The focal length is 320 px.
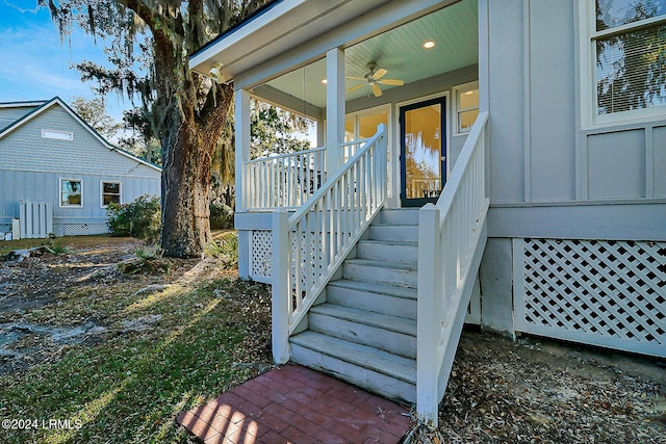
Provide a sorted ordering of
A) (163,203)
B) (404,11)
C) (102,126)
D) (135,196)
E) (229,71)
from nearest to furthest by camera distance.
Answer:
(404,11)
(229,71)
(163,203)
(135,196)
(102,126)

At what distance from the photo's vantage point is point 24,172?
526 inches

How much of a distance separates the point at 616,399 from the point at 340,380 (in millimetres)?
1949

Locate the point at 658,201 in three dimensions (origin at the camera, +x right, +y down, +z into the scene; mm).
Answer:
(2678, -171, 2672)

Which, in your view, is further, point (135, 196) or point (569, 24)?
point (135, 196)

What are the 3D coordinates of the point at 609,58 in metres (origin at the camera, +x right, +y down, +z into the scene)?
(2.52, -1.49, 2.96)

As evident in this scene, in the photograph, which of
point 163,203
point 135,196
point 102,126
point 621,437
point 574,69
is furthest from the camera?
point 102,126

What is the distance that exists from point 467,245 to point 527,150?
4.31 feet

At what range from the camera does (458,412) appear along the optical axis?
214 cm

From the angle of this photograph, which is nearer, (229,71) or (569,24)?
(569,24)

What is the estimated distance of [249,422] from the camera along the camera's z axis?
207 centimetres

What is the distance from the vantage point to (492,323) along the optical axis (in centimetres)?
338

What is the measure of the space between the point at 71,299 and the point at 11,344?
5.34 feet

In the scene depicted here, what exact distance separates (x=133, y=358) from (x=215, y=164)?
6.42 metres

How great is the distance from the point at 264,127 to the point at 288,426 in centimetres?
1614

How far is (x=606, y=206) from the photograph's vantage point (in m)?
2.87

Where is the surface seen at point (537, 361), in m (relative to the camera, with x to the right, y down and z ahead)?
(1.80, 1.23, 2.86)

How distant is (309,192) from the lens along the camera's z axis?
5.02 meters

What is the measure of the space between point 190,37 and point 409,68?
4368 mm

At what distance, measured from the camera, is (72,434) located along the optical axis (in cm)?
204

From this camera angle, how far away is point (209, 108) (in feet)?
24.6

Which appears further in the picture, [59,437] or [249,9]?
[249,9]

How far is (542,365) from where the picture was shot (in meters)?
2.79
